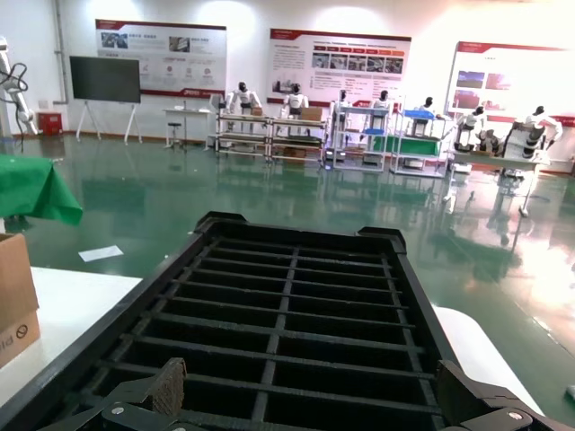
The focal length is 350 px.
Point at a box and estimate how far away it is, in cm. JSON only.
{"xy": [19, 301], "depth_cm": 47.9}
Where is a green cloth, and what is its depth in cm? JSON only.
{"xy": [34, 190], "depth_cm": 177.3}
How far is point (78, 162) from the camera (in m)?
5.745
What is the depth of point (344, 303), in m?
0.441
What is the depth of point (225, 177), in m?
5.515
